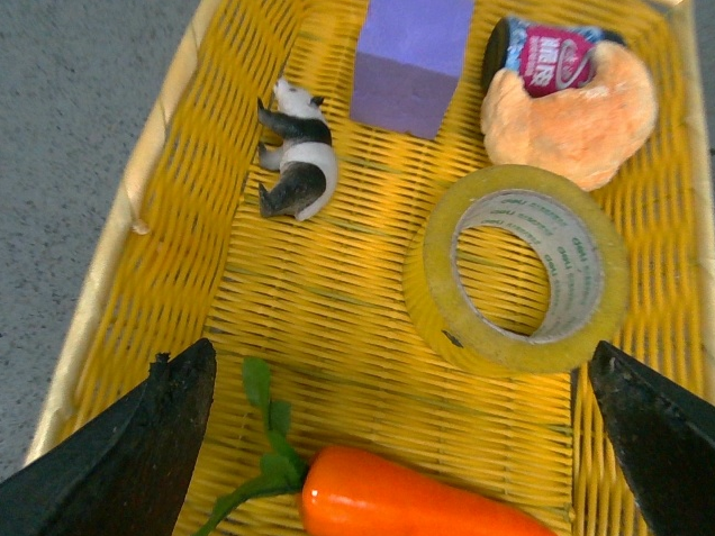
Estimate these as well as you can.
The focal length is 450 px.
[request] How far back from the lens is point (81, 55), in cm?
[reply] ~28.5 cm
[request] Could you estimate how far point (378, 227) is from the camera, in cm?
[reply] ~26.9 cm
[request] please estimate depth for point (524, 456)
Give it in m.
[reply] ~0.237 m
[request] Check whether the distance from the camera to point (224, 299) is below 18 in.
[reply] yes
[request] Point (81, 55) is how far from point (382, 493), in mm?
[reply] ~313 mm
